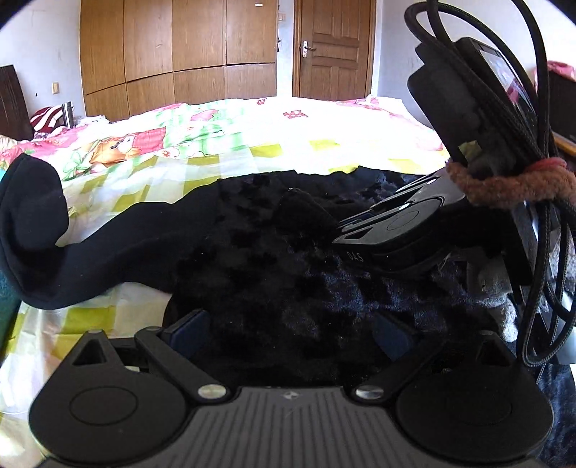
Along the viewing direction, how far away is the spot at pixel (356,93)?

252.4 cm

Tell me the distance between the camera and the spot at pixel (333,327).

18.6 cm

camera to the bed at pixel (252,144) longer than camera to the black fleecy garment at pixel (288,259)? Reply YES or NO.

YES

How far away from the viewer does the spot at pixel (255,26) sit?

151.1 cm

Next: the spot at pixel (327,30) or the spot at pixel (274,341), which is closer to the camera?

the spot at pixel (274,341)

